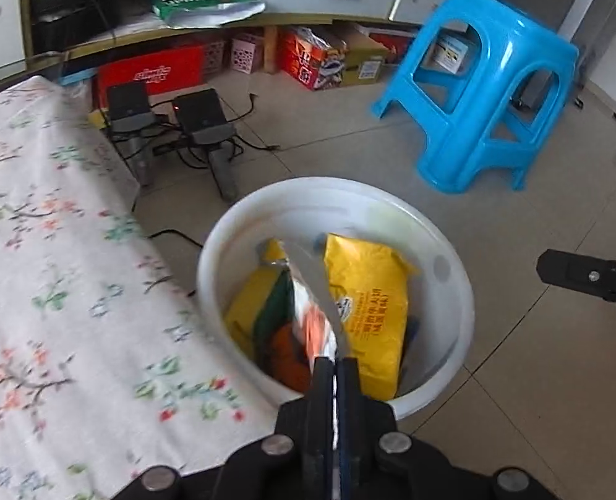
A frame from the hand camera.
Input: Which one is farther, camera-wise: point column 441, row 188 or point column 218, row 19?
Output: point column 441, row 188
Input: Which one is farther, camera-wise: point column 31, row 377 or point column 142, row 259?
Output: point column 142, row 259
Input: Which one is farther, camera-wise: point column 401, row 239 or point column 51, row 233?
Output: point column 401, row 239
